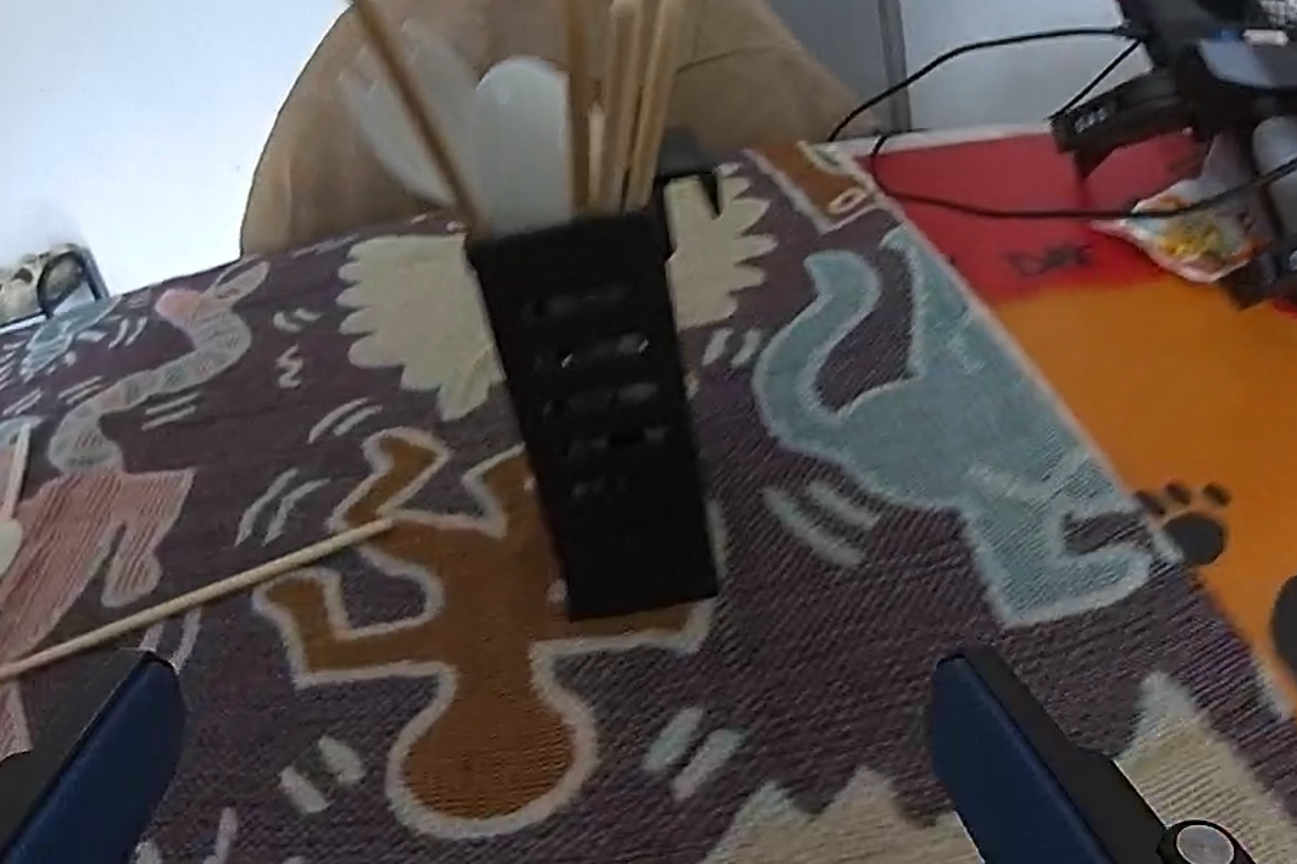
The depth of the wooden chopstick located at (360, 534) is 31.6 cm.
The black utensil holder located at (575, 301) measures 4.3 cm across.
In this image, the depth of the black utensil holder located at (575, 301) is roughly 20.8 cm.
